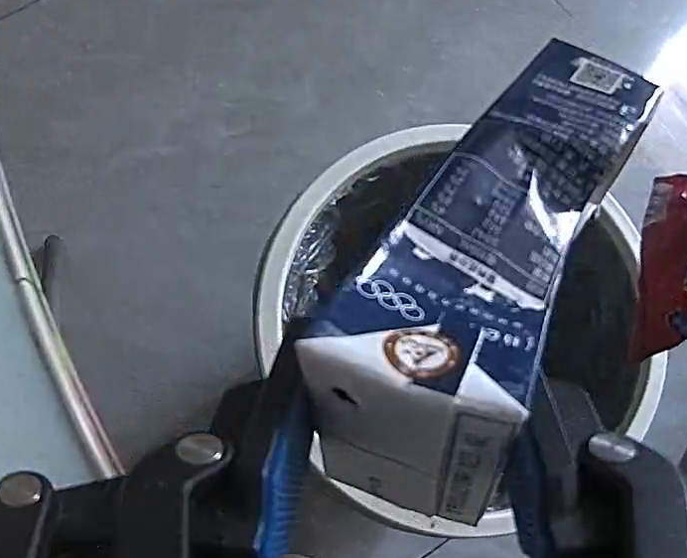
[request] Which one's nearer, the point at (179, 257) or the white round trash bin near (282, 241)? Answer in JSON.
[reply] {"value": "white round trash bin near (282, 241)"}
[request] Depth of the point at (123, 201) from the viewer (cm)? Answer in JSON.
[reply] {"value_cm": 61.1}
